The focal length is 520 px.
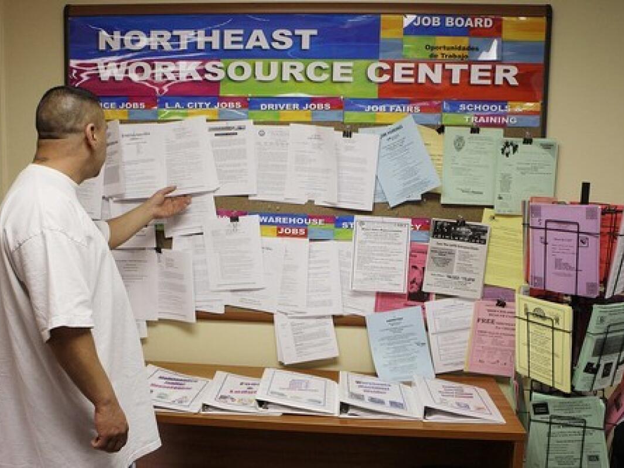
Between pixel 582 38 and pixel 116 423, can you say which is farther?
pixel 582 38

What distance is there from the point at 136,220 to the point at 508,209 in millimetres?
1230

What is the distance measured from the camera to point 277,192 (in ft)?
5.92

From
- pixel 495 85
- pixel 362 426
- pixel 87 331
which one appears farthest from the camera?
pixel 495 85

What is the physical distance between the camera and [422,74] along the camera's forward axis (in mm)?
1728

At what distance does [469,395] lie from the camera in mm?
1609

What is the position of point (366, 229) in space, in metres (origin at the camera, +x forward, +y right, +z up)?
(1.78, 0.19, 0.01)

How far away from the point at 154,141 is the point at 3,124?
59 centimetres

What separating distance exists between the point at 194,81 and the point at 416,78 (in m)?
0.76

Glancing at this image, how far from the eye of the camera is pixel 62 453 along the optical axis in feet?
4.10

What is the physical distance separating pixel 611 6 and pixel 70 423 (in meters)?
1.99

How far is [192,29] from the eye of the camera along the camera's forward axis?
1799 millimetres

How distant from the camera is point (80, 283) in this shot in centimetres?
116

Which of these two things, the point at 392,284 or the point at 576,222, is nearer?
the point at 576,222

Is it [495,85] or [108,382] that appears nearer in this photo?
[108,382]

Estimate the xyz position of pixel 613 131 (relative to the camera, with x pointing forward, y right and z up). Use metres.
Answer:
(1.70, 0.99, 0.34)

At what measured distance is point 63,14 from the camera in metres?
1.87

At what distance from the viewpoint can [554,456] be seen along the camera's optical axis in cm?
141

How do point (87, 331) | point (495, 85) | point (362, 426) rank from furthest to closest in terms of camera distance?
point (495, 85) > point (362, 426) > point (87, 331)

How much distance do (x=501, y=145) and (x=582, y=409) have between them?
0.83 meters

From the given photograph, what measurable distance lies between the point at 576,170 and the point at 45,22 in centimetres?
192

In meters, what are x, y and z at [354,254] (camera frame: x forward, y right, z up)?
(1.79, 0.15, -0.07)

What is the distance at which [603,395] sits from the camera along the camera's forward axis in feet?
5.14
